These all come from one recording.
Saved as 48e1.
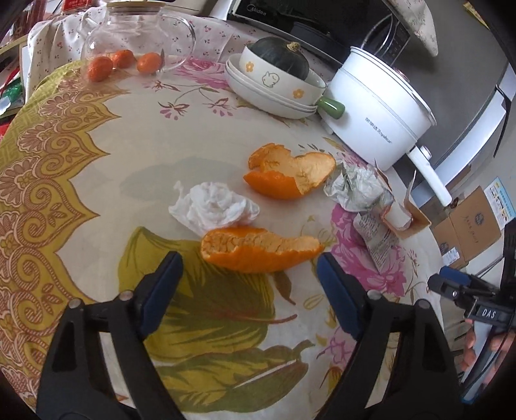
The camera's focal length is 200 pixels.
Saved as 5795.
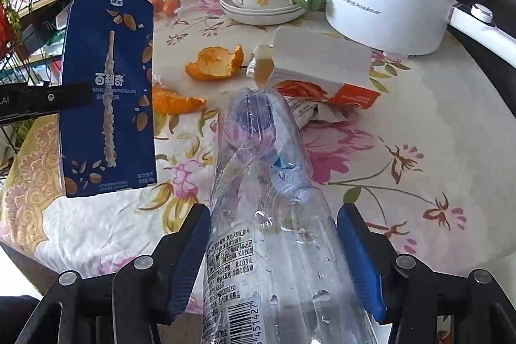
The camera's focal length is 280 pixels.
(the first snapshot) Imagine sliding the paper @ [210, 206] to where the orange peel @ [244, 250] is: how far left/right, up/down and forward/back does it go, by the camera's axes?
right: 1.9 cm, then down: 2.4 cm, then back: 0.4 cm
